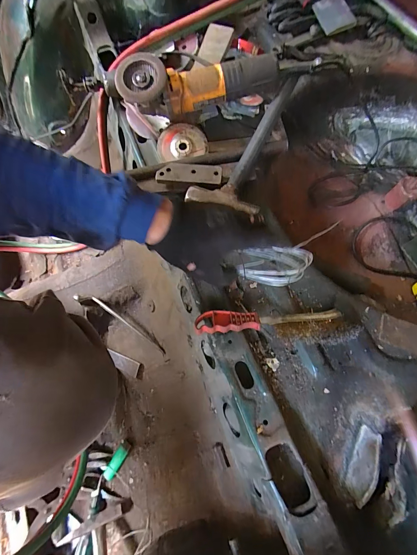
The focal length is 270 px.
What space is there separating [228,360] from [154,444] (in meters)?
0.330

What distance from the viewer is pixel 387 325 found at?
33.8 centimetres

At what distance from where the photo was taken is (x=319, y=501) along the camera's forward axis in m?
0.314

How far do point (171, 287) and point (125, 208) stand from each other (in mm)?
252

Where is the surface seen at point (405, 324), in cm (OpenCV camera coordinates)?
(25.0, 6.0, 34.3)

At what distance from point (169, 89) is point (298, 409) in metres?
0.563

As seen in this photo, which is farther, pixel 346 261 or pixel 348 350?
pixel 346 261

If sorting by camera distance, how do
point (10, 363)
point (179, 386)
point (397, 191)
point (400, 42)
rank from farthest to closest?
1. point (400, 42)
2. point (397, 191)
3. point (179, 386)
4. point (10, 363)

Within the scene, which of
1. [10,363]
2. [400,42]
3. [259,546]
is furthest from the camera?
[400,42]

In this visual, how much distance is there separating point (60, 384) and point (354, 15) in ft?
3.196

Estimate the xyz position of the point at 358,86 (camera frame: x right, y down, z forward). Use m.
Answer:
(0.370, -0.470, 0.664)

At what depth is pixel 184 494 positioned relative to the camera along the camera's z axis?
507mm

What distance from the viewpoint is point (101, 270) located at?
64.1 centimetres

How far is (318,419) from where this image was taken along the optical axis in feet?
1.216

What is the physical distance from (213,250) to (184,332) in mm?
247

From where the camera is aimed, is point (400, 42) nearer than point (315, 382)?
No

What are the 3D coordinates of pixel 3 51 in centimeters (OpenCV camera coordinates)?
(-52.0, -57.4, 68.6)

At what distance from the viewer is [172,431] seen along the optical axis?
0.570 m

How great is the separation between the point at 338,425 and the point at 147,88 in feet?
1.944

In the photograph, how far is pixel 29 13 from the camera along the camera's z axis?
2.051 feet

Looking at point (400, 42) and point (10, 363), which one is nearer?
point (10, 363)

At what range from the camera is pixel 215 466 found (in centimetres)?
45.6

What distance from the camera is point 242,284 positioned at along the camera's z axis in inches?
17.38
